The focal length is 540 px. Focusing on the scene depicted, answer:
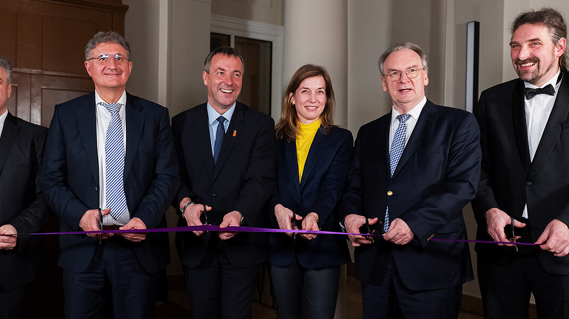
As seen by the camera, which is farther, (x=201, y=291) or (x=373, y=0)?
(x=373, y=0)

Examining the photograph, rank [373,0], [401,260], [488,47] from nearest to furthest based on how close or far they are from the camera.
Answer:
[401,260] → [488,47] → [373,0]

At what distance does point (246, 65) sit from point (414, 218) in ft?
15.6

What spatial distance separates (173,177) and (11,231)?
784 mm

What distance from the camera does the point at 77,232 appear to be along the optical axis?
2259 millimetres

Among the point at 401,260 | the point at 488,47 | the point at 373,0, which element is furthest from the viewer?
the point at 373,0

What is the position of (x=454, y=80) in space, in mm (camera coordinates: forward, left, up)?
(5185, -1600, 747)

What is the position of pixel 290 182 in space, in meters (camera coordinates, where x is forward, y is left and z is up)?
(2.73, -0.03, -0.12)

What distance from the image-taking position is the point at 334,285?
8.51 feet

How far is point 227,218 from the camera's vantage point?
2.46 m

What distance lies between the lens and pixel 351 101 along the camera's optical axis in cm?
678

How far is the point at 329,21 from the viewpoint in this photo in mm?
3624

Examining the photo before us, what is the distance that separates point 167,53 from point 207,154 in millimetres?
2763

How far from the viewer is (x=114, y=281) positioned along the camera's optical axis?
2411 millimetres

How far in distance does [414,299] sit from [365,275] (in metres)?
0.24

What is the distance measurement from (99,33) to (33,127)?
1.99ft

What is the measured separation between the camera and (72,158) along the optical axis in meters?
2.46

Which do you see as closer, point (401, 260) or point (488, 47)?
point (401, 260)

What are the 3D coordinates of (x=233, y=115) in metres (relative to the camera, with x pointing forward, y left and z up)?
(2.75, 0.26, 0.22)

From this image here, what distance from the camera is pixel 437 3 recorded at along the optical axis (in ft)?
18.9

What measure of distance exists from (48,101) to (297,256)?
130 inches

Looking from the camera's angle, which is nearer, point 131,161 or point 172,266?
point 131,161

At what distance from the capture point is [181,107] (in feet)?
16.6
